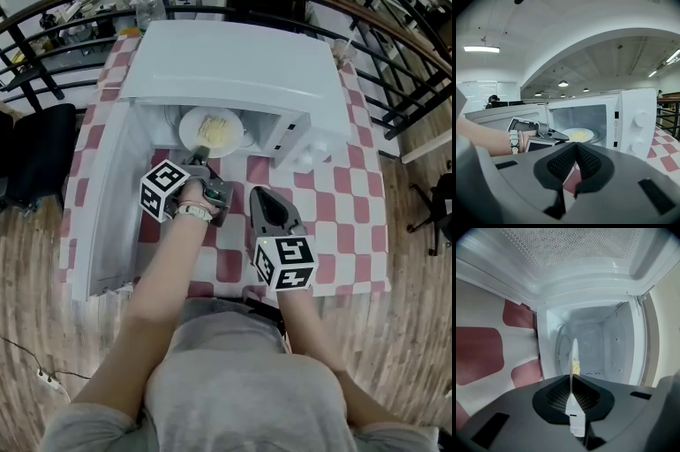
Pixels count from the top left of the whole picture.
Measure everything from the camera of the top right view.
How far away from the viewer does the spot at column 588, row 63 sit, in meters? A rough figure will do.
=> About 3.20 m.
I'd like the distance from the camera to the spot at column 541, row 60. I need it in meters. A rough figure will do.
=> About 1.61 m.
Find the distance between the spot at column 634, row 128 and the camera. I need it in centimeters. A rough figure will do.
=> About 12 cm.
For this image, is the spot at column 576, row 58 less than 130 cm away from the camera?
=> No.
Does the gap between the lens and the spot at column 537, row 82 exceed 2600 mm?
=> Yes.
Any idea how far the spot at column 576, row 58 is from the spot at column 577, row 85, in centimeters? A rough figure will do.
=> About 351 cm.
